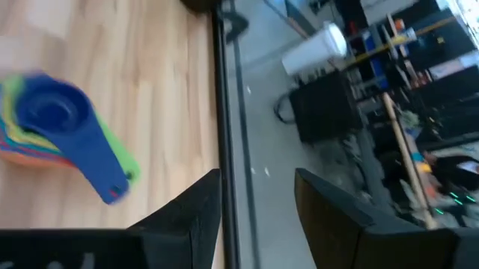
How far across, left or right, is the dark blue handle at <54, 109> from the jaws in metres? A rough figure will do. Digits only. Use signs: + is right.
-0.18
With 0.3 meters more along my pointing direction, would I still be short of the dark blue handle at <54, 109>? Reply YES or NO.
NO
